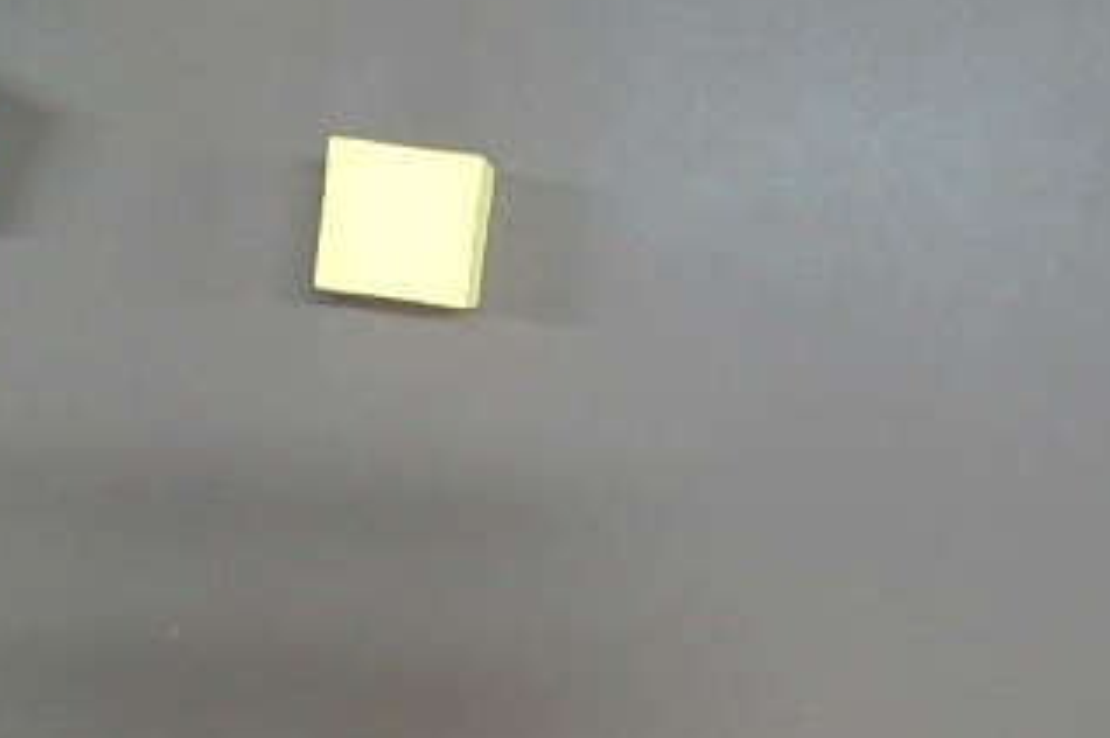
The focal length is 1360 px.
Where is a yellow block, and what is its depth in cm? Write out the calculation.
Position in the image: (404, 208)
Opposite edges: (323, 212), (486, 234)
Apparent span = sqrt((486 - 323)**2 + (234 - 212)**2) = 164 px
Actual span ~ 6.5 cm
Distance from the camera = focal length * actual span / apparent span = 1360 * 6.5 / 164 = 53.9 cm
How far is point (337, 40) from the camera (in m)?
0.583
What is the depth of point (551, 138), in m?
0.591
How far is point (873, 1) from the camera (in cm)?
58.2
